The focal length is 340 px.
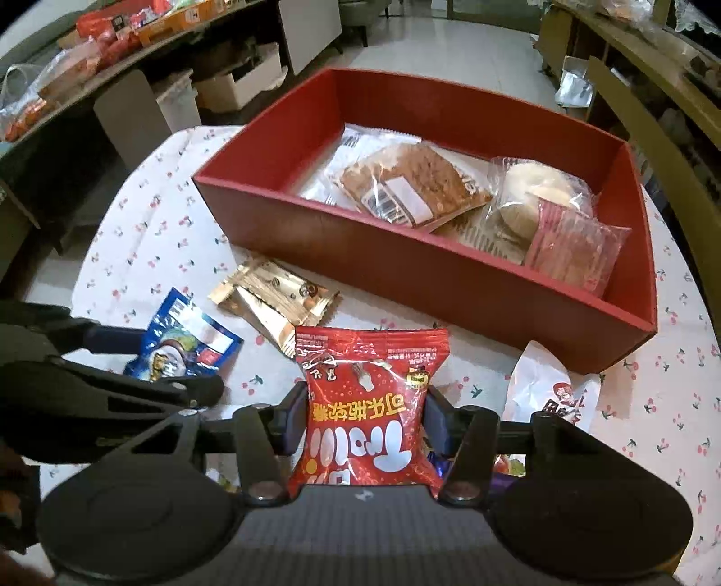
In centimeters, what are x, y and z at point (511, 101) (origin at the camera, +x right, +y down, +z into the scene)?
(12.1, -17.3, 21.7)

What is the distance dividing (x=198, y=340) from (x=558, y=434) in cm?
20.0

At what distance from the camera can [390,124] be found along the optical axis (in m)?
0.291

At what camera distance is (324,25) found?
0.926 meters

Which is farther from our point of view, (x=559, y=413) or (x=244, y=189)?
(x=244, y=189)

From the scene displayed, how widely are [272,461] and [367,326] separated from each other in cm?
14.2

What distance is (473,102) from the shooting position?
23.5cm

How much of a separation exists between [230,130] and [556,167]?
0.353 meters

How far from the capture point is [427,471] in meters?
0.119

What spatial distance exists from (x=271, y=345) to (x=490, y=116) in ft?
0.828

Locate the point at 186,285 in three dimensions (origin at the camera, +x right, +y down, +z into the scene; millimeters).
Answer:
(-135, -21, 231)

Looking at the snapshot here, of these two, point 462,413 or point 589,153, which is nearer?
point 462,413

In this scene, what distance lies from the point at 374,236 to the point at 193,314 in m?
0.131

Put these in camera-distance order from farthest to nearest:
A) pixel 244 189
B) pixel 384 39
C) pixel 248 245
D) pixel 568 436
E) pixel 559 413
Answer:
1. pixel 384 39
2. pixel 248 245
3. pixel 244 189
4. pixel 559 413
5. pixel 568 436

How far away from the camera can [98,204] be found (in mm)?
547

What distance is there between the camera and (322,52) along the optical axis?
46.78 inches

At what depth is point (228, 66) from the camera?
656mm

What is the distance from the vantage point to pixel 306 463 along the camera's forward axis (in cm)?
12.1

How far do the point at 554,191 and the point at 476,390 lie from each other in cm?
14.3

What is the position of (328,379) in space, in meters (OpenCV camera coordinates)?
(-0.015, 0.028, 0.139)

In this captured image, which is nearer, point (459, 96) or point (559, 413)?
point (559, 413)

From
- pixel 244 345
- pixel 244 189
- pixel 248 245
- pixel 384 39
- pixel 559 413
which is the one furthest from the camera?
pixel 384 39

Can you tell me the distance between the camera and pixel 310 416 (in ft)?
0.427
